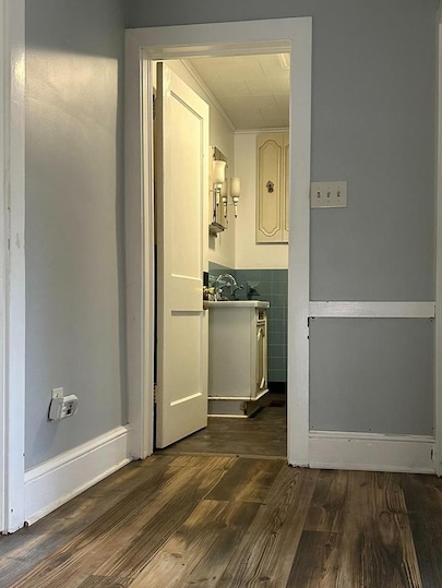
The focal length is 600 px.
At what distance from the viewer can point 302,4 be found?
2.83m

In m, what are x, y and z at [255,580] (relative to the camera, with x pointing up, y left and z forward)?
(-0.76, -0.09, 1.53)

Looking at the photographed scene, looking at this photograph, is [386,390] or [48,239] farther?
[386,390]

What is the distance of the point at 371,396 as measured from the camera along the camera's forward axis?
2689 millimetres

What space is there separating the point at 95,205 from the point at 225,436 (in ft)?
5.22

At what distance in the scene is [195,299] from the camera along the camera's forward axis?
3.62 metres

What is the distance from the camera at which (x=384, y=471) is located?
2629 millimetres

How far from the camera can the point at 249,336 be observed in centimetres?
440

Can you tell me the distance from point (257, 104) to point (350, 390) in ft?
10.6

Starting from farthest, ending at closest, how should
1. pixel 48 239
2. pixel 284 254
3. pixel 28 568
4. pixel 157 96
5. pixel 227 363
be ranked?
1. pixel 284 254
2. pixel 227 363
3. pixel 157 96
4. pixel 48 239
5. pixel 28 568

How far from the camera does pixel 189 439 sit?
3.38 metres

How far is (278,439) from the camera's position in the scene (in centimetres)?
343

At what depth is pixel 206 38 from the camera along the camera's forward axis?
9.56 ft

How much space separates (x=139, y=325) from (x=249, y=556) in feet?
4.71

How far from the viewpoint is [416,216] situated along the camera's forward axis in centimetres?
269

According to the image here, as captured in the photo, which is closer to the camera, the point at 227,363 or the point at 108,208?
the point at 108,208

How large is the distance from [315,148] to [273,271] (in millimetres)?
3030

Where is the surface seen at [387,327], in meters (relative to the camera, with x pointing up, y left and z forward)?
(-0.16, -0.77, 2.69)

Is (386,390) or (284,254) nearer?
(386,390)

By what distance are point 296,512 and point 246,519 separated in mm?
200

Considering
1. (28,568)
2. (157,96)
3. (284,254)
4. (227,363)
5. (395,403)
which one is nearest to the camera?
(28,568)

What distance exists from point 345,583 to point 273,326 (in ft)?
13.8

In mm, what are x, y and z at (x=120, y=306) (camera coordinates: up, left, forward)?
(-60, 474, 2880)
